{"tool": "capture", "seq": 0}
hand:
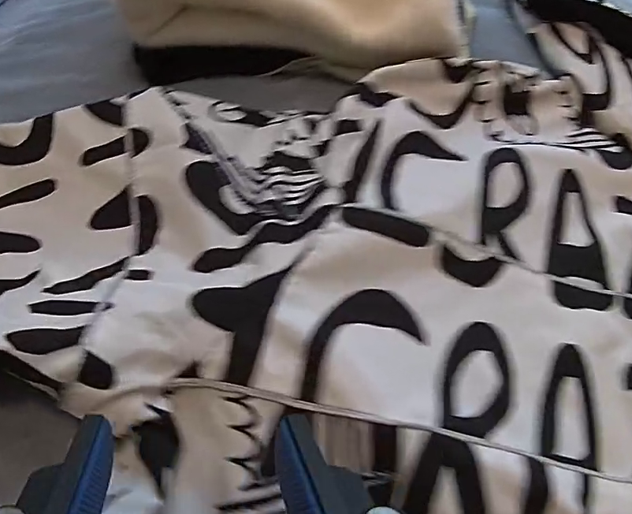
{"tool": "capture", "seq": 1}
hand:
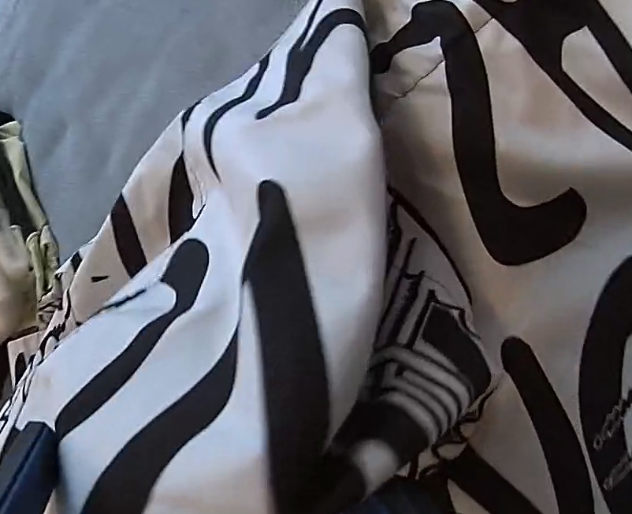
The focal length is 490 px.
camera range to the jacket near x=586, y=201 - 0.142 m
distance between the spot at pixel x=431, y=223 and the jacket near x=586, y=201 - 0.056 m
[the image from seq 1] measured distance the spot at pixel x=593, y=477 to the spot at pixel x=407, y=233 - 0.103 m
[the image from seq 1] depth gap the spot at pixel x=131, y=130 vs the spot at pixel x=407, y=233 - 0.133 m
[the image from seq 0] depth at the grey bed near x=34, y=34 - 0.429 m
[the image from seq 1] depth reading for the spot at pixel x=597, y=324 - 0.137 m
